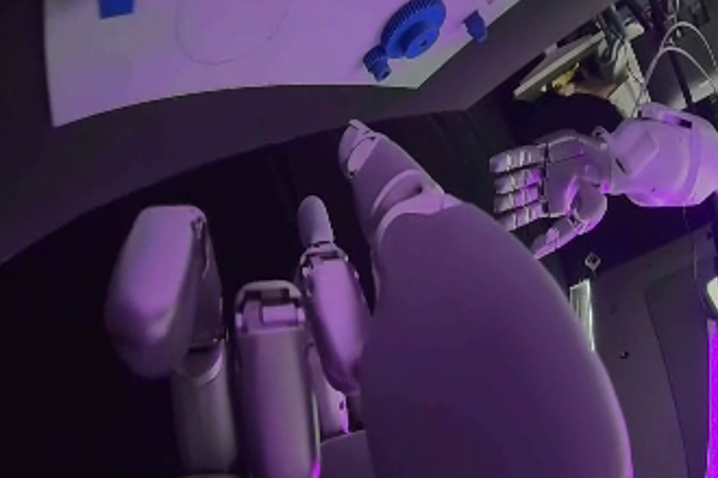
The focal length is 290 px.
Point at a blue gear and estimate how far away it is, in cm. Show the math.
Pixel: (407, 29)
Edge pixels: (387, 54), (441, 1)
Span in pixels = √((441 − 387)² + (54 − 1)²) = 76 px
Actual span ≈ 5.8 cm
Depth = focal length × actual span ÷ span in pixels = 290 × 5.8 ÷ 76 = 22.1 cm
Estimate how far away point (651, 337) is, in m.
1.634
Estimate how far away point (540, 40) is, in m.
0.501
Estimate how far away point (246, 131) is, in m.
0.228
